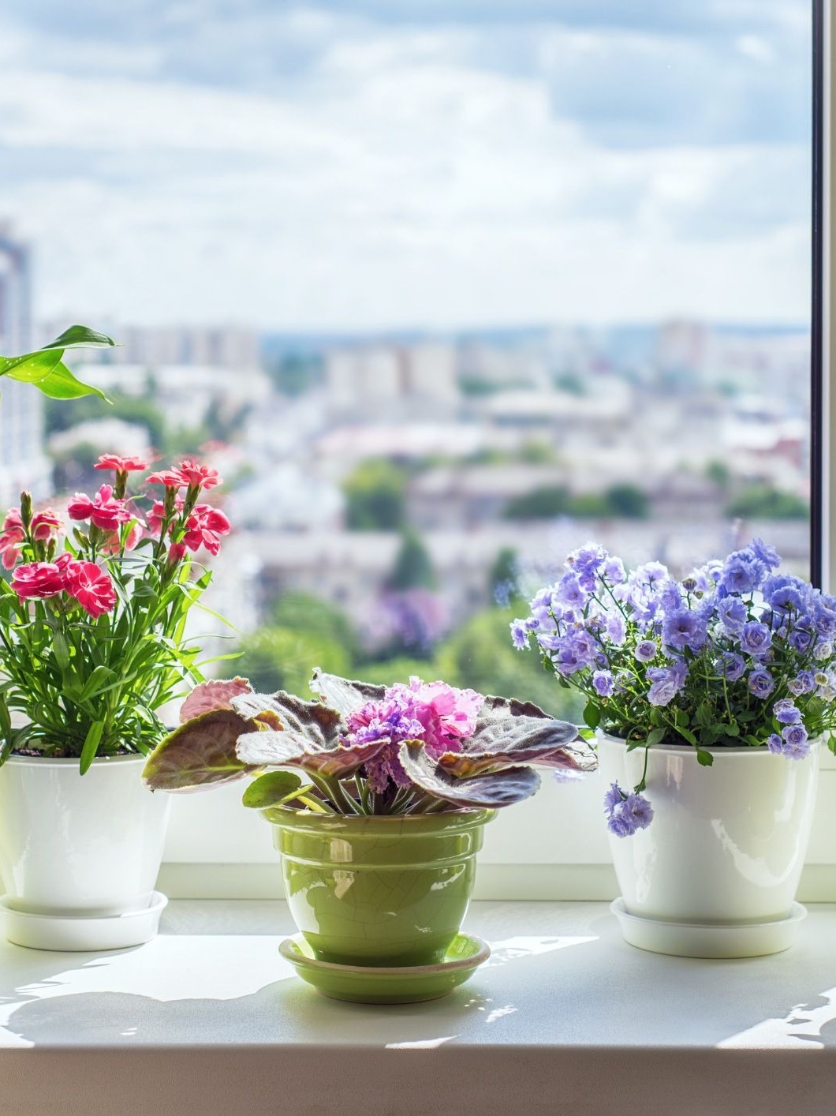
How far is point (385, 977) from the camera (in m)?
0.979
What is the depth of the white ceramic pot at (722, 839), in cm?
107.6
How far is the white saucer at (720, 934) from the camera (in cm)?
109.2
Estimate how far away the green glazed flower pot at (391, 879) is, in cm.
96.9
